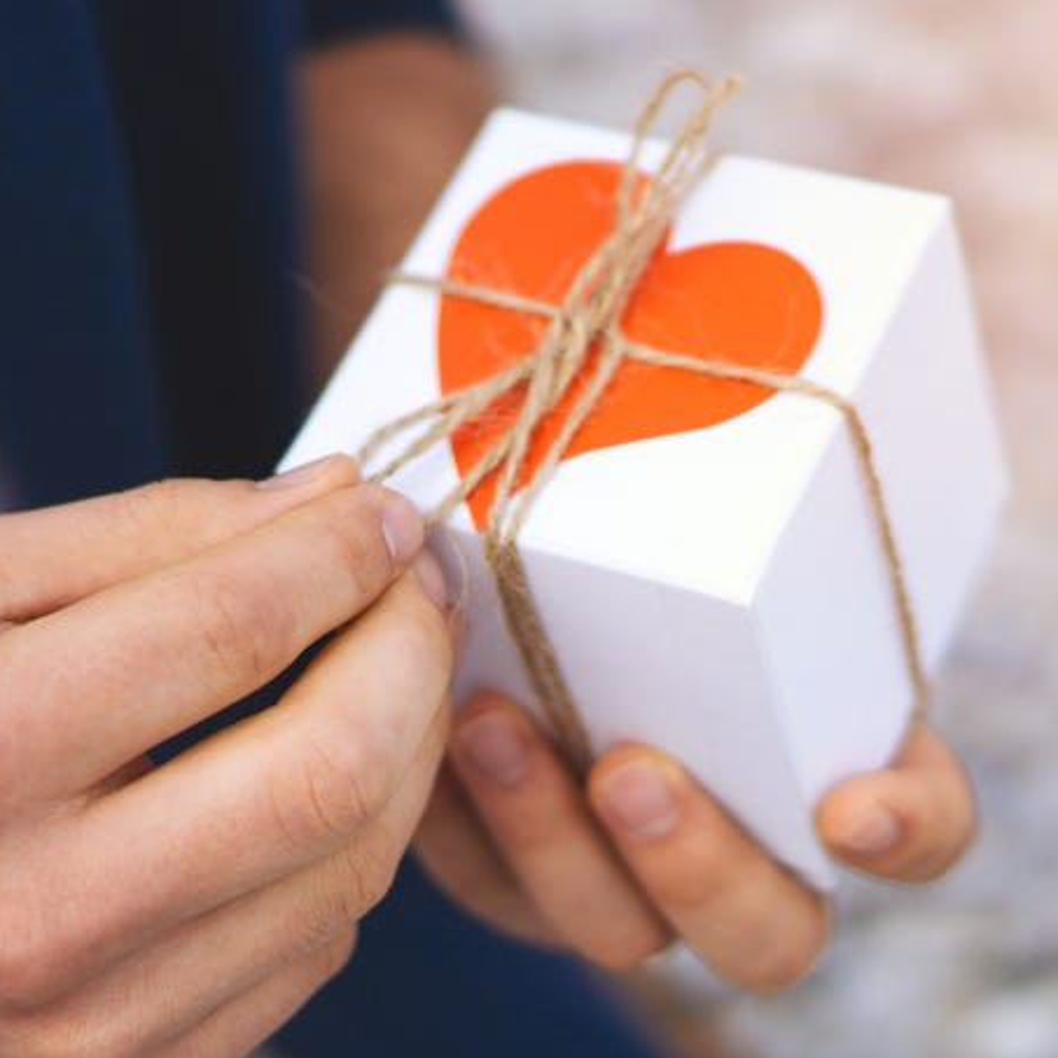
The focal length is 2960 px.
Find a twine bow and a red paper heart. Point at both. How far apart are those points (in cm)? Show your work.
Twine bow: at (557, 379), depth: about 41.4 cm
Red paper heart: at (659, 316), depth: about 42.5 cm
Gap in the image plane: about 1.7 cm
Depth gap = 42.5 - 41.4 = 1.1 cm
Distance = sqrt(gap in the image plane^2 + depth gap^2) = sqrt(1.7^2 + 1.1^2) = 2.0 cm
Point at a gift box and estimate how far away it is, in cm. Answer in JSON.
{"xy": [690, 454], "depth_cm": 40.3}
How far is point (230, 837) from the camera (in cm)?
36.2
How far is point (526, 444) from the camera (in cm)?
40.9
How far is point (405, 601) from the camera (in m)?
0.386
